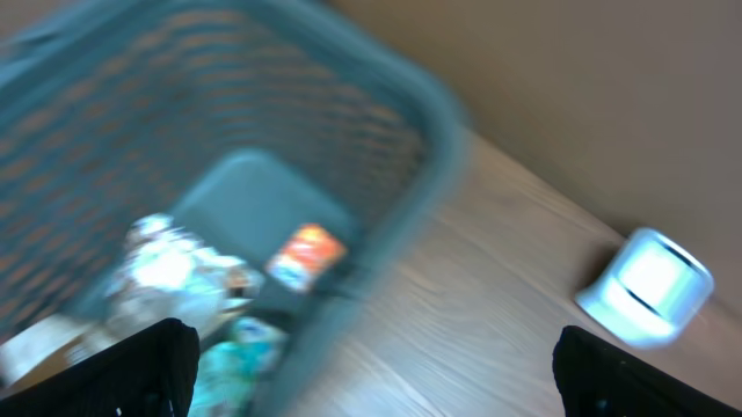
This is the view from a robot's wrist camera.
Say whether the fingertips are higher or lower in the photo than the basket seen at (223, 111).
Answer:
The fingertips are lower in the photo.
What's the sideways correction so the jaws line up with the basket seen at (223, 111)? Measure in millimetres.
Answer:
Should be 178 millimetres to the left.
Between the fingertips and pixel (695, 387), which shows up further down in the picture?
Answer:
Pixel (695, 387) is further down in the picture.
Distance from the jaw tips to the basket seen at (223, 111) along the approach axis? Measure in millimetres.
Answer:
That'd be 380 millimetres.
